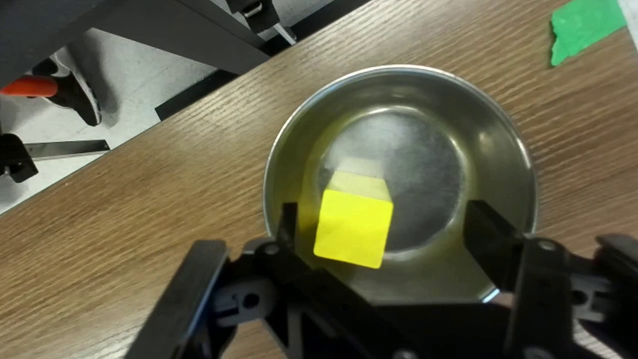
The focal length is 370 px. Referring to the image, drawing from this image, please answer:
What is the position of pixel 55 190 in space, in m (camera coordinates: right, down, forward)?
(-0.174, 0.007, 0.243)

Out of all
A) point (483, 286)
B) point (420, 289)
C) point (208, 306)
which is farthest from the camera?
point (420, 289)

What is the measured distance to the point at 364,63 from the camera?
0.202 m

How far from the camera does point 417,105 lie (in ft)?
0.632

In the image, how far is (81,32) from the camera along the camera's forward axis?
23.2cm

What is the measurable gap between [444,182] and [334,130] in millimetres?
68

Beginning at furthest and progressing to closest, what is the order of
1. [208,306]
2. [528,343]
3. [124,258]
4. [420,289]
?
[124,258] > [420,289] > [208,306] > [528,343]

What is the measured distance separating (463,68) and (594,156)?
83 millimetres

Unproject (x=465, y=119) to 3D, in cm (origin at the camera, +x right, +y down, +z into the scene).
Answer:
(6.8, -2.8, 17.2)

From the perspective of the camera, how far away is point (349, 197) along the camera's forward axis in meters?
0.153

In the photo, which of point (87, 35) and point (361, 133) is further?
point (87, 35)

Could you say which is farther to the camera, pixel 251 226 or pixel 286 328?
pixel 251 226

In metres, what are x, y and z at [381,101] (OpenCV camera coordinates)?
(0.033, -0.041, 0.194)

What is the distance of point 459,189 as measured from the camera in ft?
0.669

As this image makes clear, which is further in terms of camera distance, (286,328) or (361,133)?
(361,133)

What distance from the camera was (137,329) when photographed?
0.251m

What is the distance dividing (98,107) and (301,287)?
38.90 inches

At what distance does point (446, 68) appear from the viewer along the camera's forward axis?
197 mm

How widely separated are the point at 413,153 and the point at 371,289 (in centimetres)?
7.8

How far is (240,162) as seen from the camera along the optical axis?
22.2cm

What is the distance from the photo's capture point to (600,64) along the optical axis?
186 mm

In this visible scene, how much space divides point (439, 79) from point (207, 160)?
14.2cm

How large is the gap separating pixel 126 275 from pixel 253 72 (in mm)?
159
